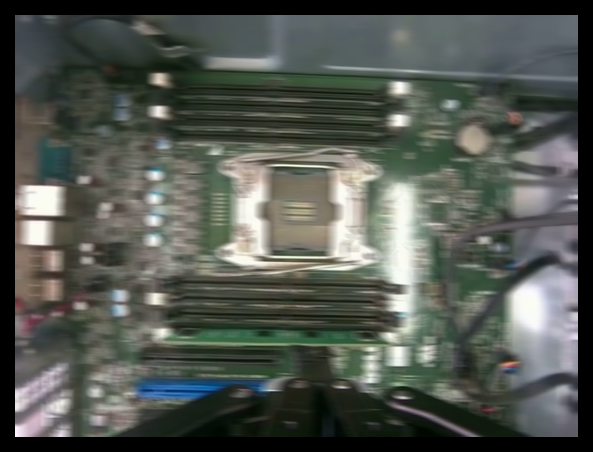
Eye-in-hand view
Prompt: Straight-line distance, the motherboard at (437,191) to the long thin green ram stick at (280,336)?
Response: 140mm.

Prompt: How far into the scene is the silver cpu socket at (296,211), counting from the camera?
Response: 227mm.

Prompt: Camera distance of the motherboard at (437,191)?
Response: 232mm.

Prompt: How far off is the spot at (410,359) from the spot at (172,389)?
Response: 157mm.

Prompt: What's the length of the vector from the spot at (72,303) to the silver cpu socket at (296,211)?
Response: 158mm.

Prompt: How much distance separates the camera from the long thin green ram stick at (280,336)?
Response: 210mm.

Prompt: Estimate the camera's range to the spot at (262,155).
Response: 226mm.

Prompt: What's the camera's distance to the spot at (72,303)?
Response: 224mm.

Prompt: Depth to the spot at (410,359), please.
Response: 231mm.

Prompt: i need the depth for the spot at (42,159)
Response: 214mm.

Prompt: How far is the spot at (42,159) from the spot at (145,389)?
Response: 159mm.

